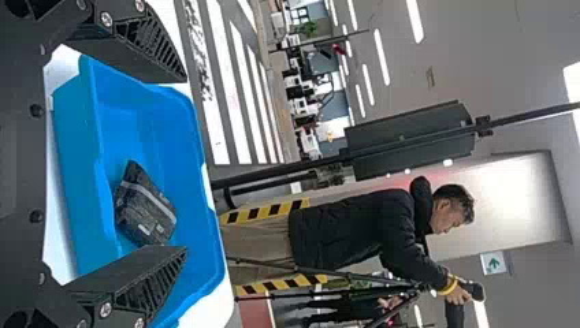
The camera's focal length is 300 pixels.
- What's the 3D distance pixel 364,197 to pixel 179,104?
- Approx. 119 centimetres.
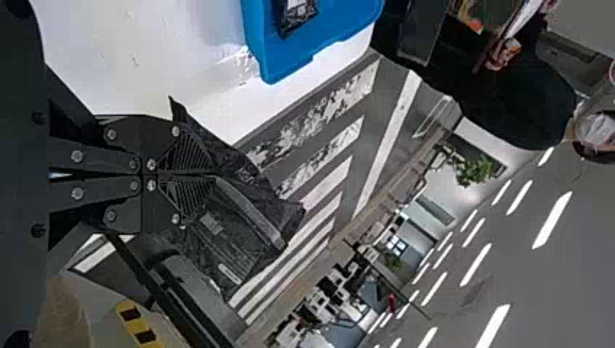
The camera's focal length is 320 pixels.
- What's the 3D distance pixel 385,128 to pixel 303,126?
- Approx. 214 centimetres.
